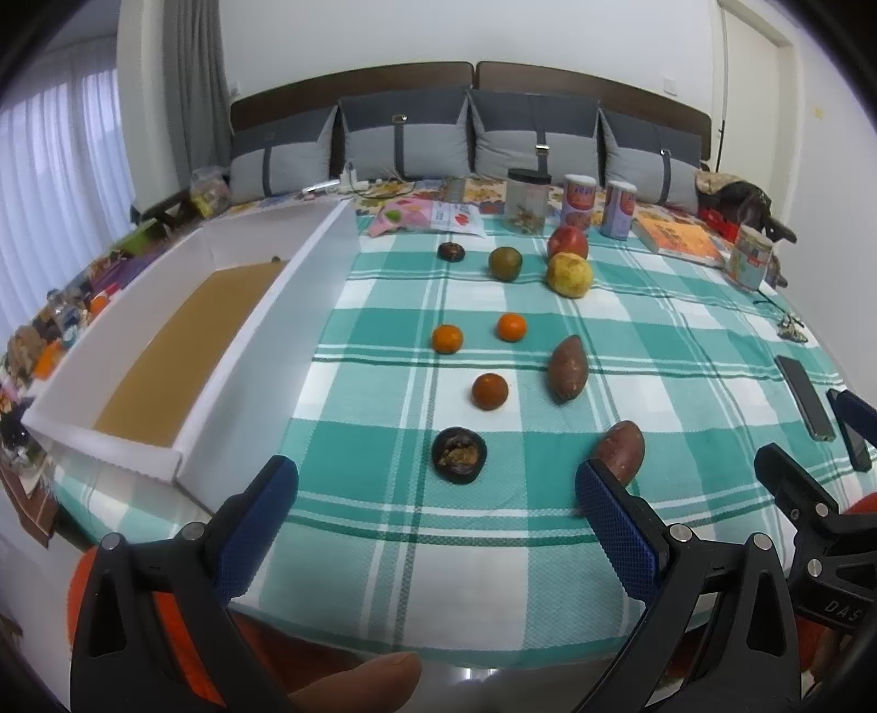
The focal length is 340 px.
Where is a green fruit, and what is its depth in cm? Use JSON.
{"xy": [505, 264], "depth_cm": 43.7}
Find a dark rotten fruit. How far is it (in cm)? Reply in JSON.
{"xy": [459, 454], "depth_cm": 23.6}
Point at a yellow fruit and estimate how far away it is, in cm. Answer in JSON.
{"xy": [570, 275], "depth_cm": 39.7}
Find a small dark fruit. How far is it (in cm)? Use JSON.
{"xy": [451, 251], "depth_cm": 49.7}
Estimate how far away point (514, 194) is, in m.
0.563
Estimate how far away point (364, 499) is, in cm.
23.2
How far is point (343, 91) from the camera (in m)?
1.160
